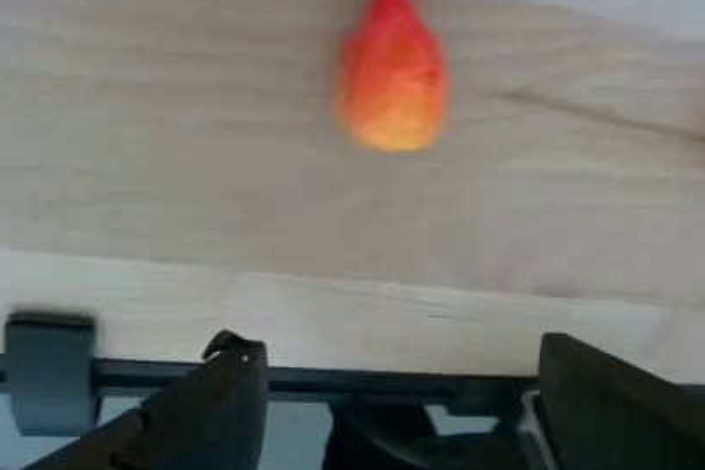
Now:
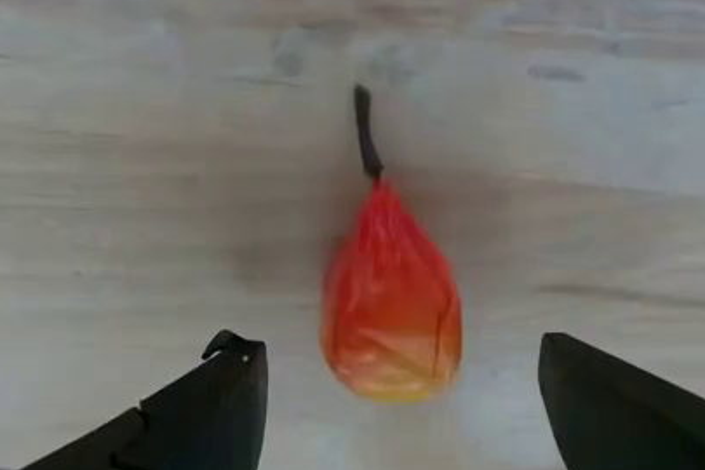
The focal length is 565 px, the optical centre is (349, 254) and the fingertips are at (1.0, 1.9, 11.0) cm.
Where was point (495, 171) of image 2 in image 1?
out of view
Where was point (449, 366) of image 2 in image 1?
[434, 129]
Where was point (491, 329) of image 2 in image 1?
[461, 129]
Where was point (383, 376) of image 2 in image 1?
[385, 127]
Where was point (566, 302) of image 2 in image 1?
[518, 108]
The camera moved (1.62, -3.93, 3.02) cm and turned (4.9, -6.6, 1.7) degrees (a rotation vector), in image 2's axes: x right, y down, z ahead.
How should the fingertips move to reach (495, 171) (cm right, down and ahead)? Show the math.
Match in image 1: out of view, so can't triangulate
Estimated depth ≈ 10.5 cm
Right of the camera = (x - centre x) * depth / focal length = (495 - 349) * 10.5 / 565 = 2.7 cm
Down from the camera = (y - centre y) * depth / focal length = (171 - 254) * 10.5 / 565 = -1.5 cm
Offset = (right, down, depth) - fingertips = (2.7, -1.5, 10.5) - (1.0, 1.9, 11.0) = (1.7, -3.4, -0.5) cm
Between the fingers? no
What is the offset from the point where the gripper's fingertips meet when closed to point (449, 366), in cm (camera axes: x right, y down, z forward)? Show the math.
Match in image 1: (434, 129)
Lens distortion: small
Corrected for the turn = (434, 129) rotated by (-4.9, 6.6, -1.7) degrees = (497, 173)
Shift in y = 173 - 366 = -193 px
Pixels from centre = 173 - 254 = -81 px
Depth = (focal length * move down - pixels from centre * move ahead) / shift = (565 * (-3.93) - (-81) * 3.02) / (-193) = (-2220.45 - (-244.62)) / (-193) = -1975.83 / (-193) = 10.2 cm
Right of the camera = (x - centre x) * depth / focal length = (449 - 349) * 10.2 / 565 = 1.8 cm
Down from the camera = (y - centre y) * depth / focal length = (366 - 254) * 10.2 / 565 = 2.0 cm
Offset = (right, down, depth) - fingertips = (1.8, 2.0, 10.2) - (1.0, 1.9, 11.0) = (0.8, 0.1, -0.8) cm
Between the fingers? yes
